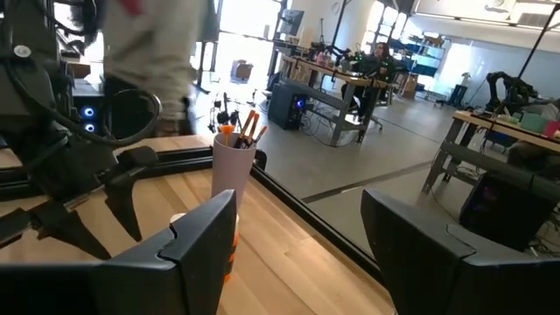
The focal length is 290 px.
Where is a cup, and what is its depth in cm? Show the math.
Pixel: (232, 163)
Opposite edges: (213, 165), (248, 174)
Size in pixels = √((248 − 213)² + (174 − 165)²) = 36 px
Physical size ≈ 6.4 cm
Distance from the camera = focal length × physical size / size in pixels = 290 × 6.4 / 36 = 51.6 cm
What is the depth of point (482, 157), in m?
2.351
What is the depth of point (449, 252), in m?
0.062
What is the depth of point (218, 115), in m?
2.457
